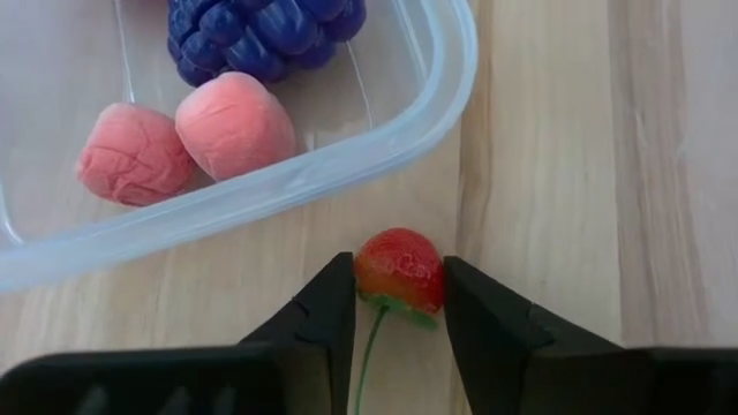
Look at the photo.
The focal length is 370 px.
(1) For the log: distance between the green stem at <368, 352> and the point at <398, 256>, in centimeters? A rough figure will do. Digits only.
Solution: 3
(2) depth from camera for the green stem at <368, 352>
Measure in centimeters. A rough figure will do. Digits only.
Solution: 11
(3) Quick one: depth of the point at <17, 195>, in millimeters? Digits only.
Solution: 130
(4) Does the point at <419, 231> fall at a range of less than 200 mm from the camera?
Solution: Yep
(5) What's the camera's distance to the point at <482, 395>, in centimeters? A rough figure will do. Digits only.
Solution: 8
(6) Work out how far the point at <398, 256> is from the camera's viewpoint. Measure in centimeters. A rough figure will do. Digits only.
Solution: 10
